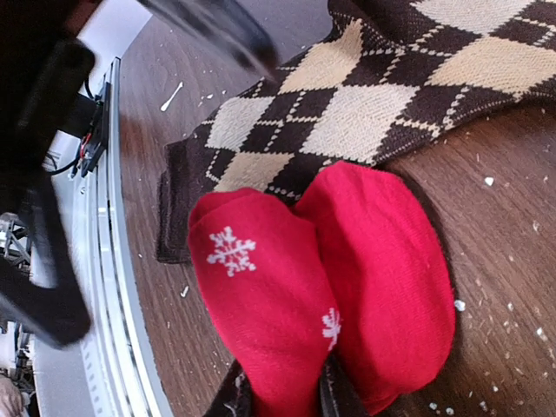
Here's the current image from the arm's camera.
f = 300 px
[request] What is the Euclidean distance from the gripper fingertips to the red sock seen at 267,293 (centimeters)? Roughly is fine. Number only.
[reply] 4
